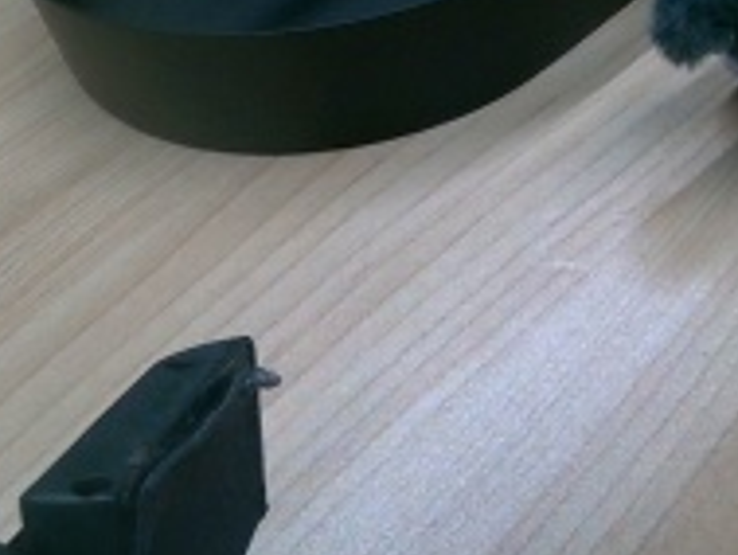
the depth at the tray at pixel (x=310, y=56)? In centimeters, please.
approximately 18 cm

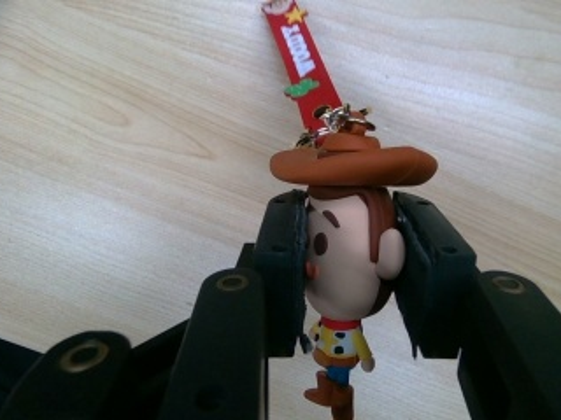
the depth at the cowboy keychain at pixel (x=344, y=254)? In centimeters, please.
approximately 9 cm

